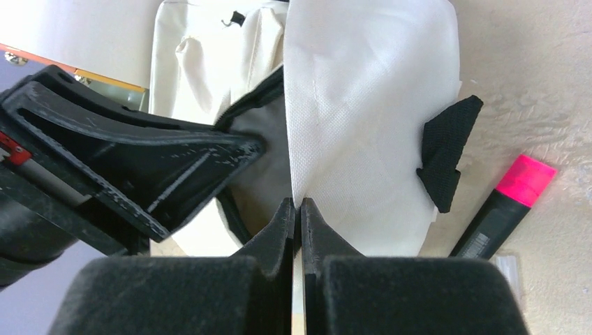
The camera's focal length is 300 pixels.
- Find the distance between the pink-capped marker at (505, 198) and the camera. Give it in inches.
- Its depth is about 9.0 in.
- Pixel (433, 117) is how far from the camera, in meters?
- Approximately 0.189 m.
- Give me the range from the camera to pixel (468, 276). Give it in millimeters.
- Its depth is about 33 mm.
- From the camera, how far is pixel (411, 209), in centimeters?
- Approximately 19.2 cm.
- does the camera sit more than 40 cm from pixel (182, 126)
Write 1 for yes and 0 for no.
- 0
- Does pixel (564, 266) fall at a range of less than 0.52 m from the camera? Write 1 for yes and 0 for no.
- 1
